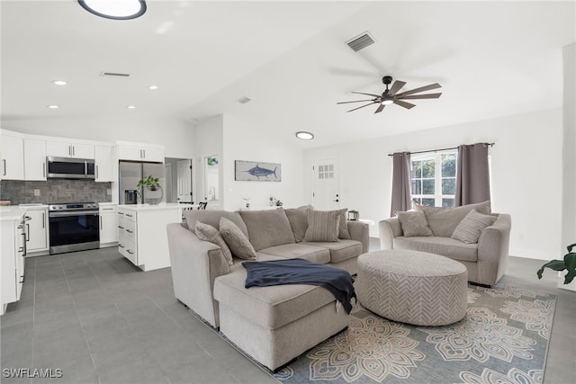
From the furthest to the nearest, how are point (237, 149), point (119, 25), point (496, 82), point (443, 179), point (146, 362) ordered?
point (237, 149)
point (443, 179)
point (496, 82)
point (119, 25)
point (146, 362)

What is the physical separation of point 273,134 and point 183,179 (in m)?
2.78

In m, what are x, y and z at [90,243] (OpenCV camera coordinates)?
(-3.75, 0.97, 5.29)

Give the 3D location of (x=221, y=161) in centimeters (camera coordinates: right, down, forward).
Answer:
(-152, -70, 640)

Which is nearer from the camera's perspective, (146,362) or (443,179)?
(146,362)

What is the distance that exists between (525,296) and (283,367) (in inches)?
109

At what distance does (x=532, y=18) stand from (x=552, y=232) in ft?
11.0

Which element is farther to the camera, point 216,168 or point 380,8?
point 216,168

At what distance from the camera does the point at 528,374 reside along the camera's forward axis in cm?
169

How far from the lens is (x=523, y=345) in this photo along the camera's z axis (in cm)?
199

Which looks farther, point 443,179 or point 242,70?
point 443,179

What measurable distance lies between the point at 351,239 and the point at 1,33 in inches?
162

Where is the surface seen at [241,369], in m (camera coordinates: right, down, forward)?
(-0.29, 1.11, 1.74)

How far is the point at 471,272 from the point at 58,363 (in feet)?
12.9

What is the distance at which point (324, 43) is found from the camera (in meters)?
3.56

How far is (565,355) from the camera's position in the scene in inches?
74.5

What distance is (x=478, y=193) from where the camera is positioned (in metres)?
4.95

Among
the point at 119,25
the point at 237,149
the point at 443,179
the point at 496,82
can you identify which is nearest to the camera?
the point at 119,25

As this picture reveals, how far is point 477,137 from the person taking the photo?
5113 millimetres

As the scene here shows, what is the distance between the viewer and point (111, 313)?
8.42ft

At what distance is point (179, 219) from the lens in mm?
4391

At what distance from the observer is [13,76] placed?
127 inches

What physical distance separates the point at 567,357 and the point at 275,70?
14.7 feet
